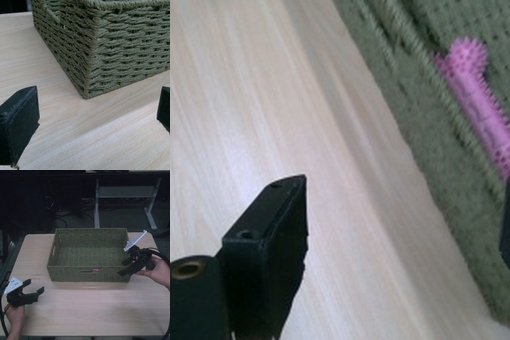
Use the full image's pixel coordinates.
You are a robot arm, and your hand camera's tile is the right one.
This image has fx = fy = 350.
The distance from the camera to the surface at 316,23 is 0.314 metres.
From the camera's viewpoint, the farther of the surface at 313,122 and the surface at 399,240 is the surface at 313,122.
In this image, the depth of the surface at 462,13 is roughly 0.284 metres.
The distance between the lens and the surface at 323,82 is 0.296 metres.
Looking through the camera, the surface at 399,43 is about 0.171 metres away.
